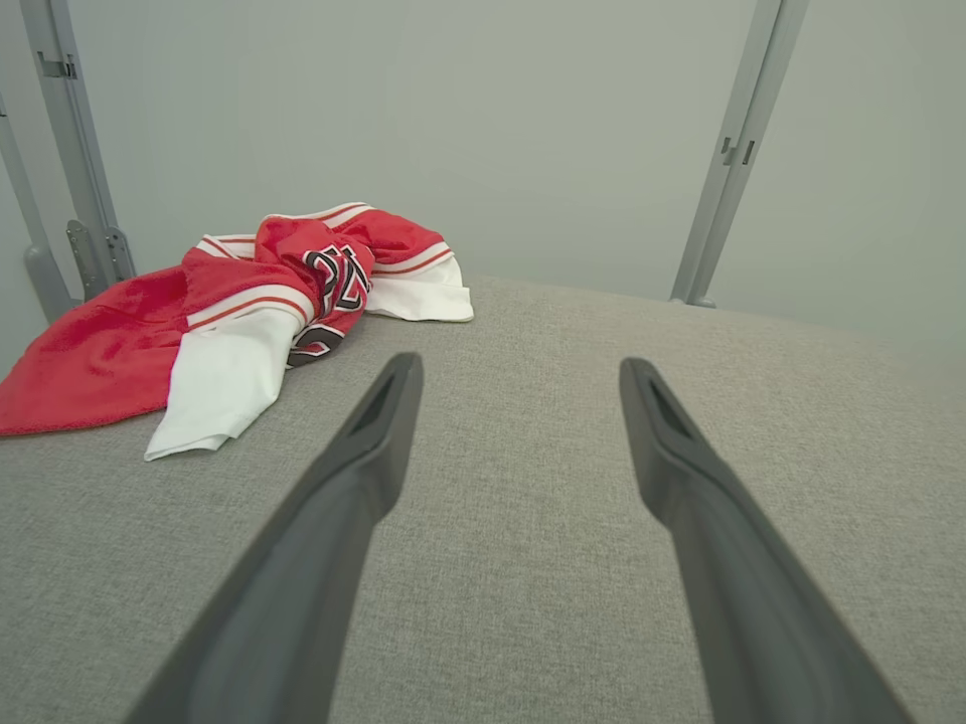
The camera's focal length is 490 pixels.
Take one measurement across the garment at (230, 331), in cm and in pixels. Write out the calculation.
True size ≈ 30.1 cm
Endpoints: (33, 433), (429, 230)
Apparent size = √((429 − 33)² + (433 − 230)²) = 445 px
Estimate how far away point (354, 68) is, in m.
0.672
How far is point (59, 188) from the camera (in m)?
0.718
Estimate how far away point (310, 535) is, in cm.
6.5
